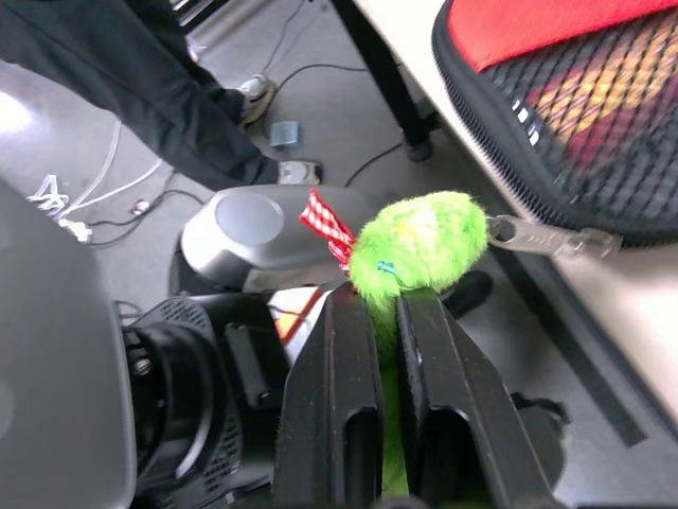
which is nearer, the surface at (380,400) or the surface at (522,116)
Answer: surface at (380,400)
please estimate depth for the surface at (438,437)
Give it in cm. A rough figure will do. Just the number.
Answer: 6
Say which is nearer to the lens: the surface at (410,154) or the surface at (148,355).
Answer: surface at (148,355)
How far does the surface at (182,235) lie from the point of view of this shot? Give it in cm. A rough figure will do. Just the number.
Answer: 32
Depth reading at the surface at (456,237)? Give it in cm. A rough figure will do. Just the number.
Answer: 9
Estimate the true distance between the surface at (182,235) and the surface at (148,355). Give it in cm. A rough figure will do. Just the number.
Answer: 17
Based on this photo, what's the distance between the surface at (410,154) and the surface at (380,400)? Give it in cm. A rough figure will do. Just the number.
Answer: 102
